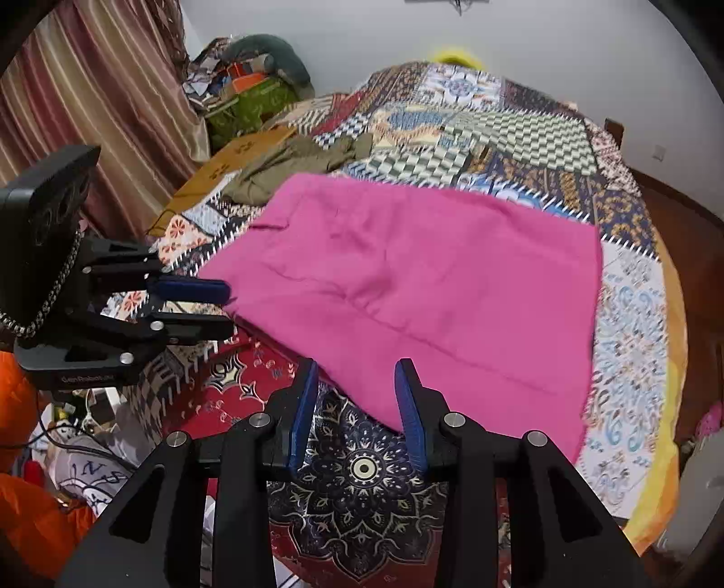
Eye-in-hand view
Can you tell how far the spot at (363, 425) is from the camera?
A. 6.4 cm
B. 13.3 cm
B
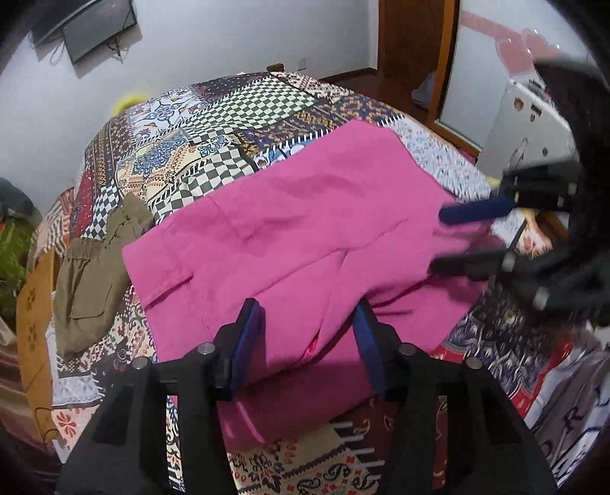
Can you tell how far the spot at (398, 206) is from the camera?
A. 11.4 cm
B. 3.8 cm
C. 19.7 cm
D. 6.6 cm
C
